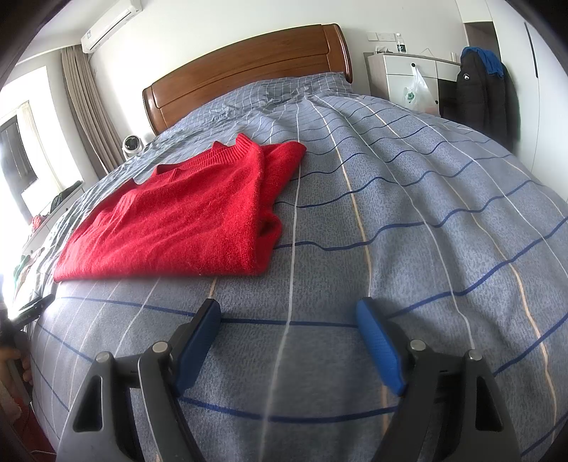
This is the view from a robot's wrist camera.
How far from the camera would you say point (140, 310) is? 4.5 in
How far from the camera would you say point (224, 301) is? 4.4 in
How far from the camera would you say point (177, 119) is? 57.5 in
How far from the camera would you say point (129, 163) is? 34.5 in
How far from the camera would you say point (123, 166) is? 34.1 in
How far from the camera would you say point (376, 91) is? 48.3 in
